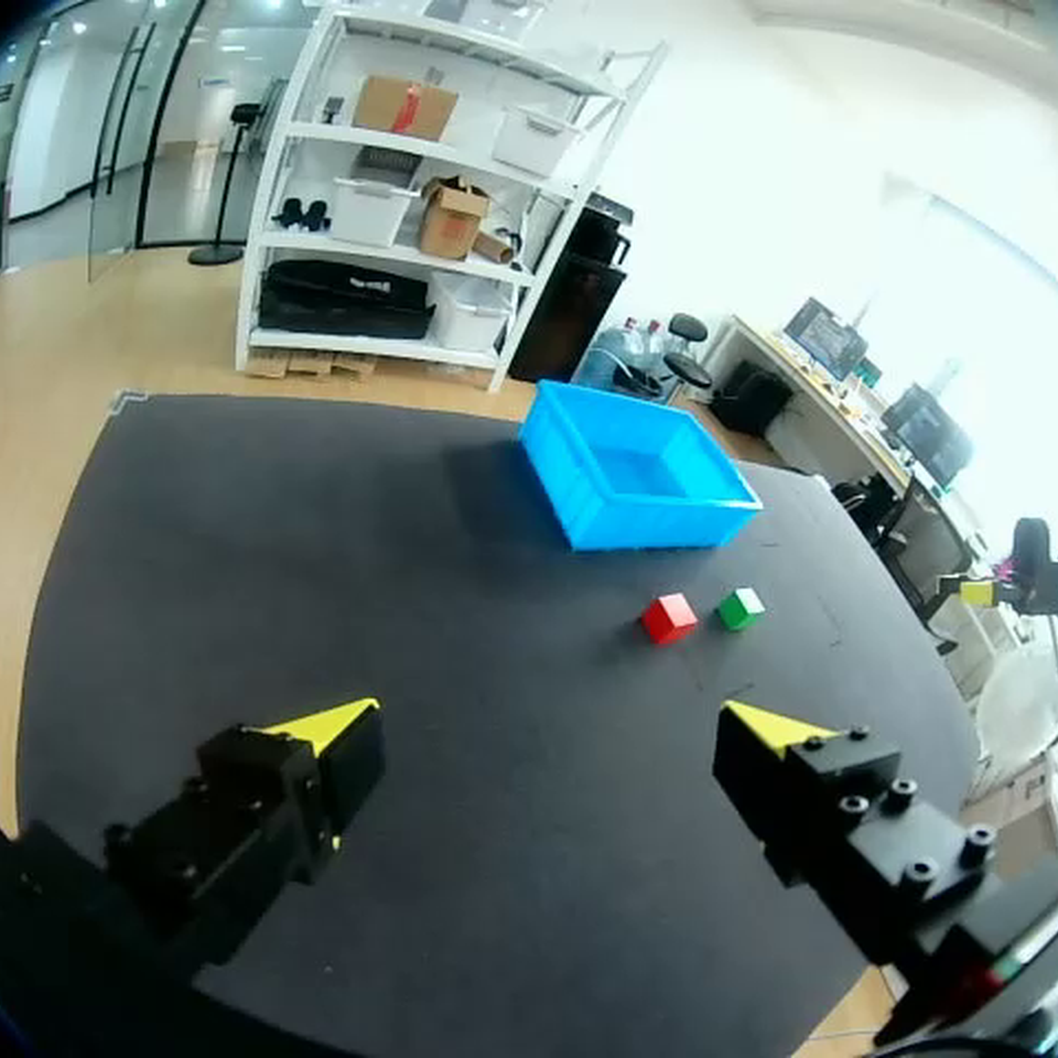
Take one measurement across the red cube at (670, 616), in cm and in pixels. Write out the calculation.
Physical size ~ 4.4 cm
Edge pixels: (643, 631), (690, 607)
Size in pixels = sqrt((690 - 643)**2 + (631 - 607)**2) = 53 px
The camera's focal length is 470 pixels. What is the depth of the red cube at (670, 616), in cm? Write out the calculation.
Depth = focal length * physical size / size in pixels = 470 * 4.4 / 53 = 39.0 cm
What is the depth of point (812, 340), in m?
2.576
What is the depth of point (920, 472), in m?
2.095
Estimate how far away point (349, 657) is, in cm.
26.0
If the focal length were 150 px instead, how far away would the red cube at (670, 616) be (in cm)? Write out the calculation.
Depth = focal length * physical size / size in pixels = 150 * 4.4 / 53 = 12.5 cm
